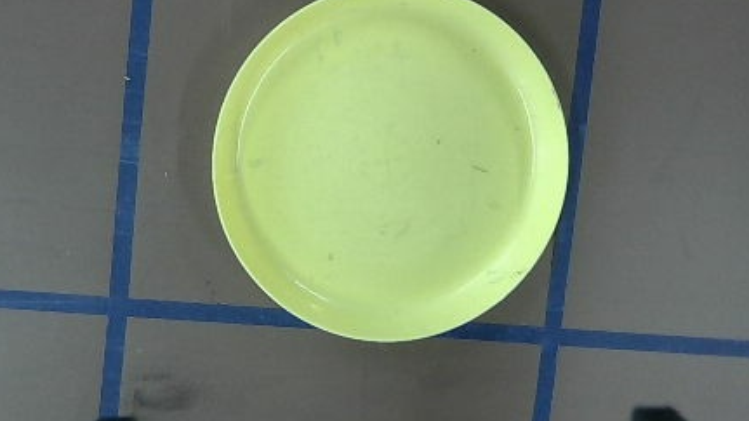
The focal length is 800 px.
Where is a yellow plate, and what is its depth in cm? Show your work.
Position in the image: (393, 155)
Opposite edges: (212, 161), (565, 161)
Apparent size = 565 - 212 = 353 px
True size ≈ 18.5 cm
Distance = focal length × true size / apparent size = 800 × 18.5 / 353 = 41.9 cm
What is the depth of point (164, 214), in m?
0.421
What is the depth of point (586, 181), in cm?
44.2
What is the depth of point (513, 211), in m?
0.434
